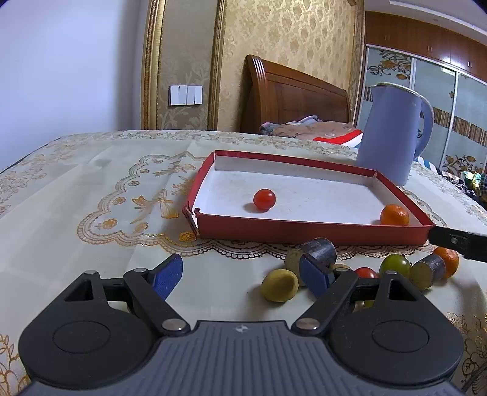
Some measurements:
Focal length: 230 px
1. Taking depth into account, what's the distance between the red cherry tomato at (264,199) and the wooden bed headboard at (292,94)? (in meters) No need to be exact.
They're about 1.40 meters apart.
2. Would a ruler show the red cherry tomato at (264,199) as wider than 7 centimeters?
No.
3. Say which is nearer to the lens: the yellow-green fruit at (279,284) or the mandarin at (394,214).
The yellow-green fruit is closer to the camera.
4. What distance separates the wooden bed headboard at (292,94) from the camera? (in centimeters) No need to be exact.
The wooden bed headboard at (292,94) sits about 142 centimeters away.
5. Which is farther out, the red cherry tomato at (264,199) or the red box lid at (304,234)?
It's the red cherry tomato.
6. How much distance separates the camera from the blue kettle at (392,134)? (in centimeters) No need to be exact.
Its depth is about 41 centimeters.
